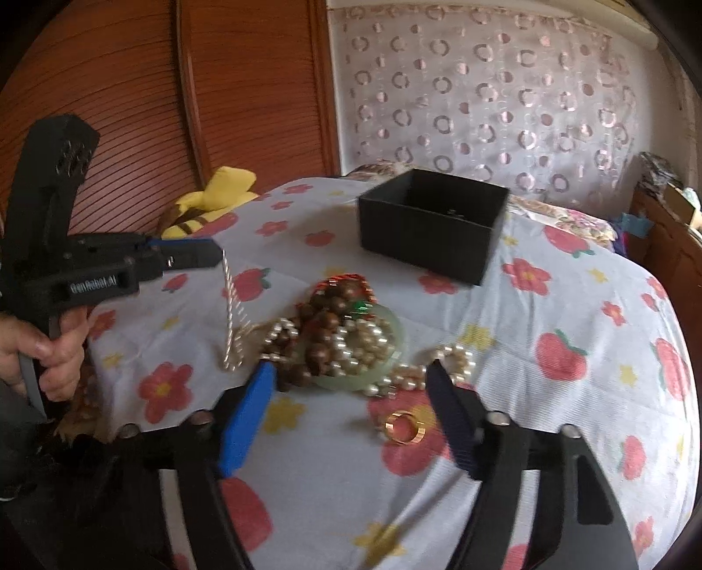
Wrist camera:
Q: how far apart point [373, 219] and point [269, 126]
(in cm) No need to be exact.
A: 95 cm
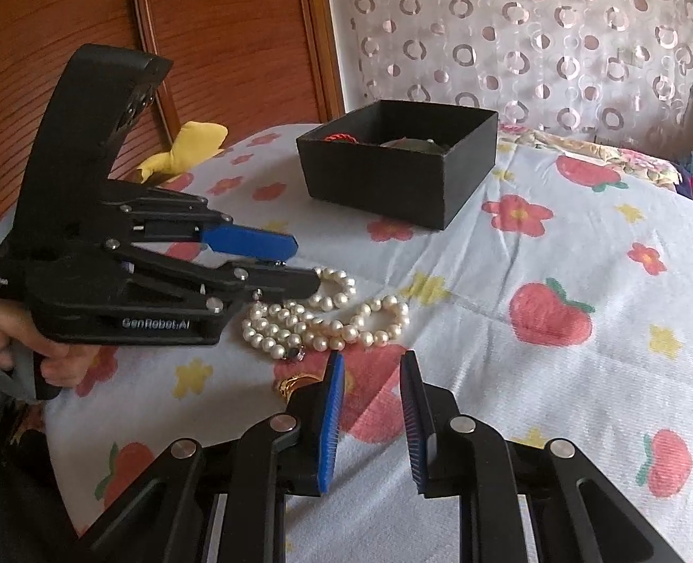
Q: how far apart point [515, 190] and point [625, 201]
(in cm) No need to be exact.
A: 11 cm
